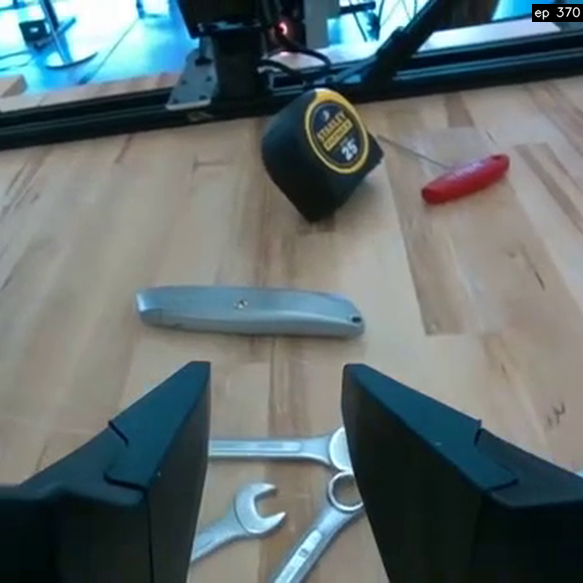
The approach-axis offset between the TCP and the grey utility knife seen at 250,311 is 8.1 inches.
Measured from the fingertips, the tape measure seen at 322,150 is 11.8 inches away.
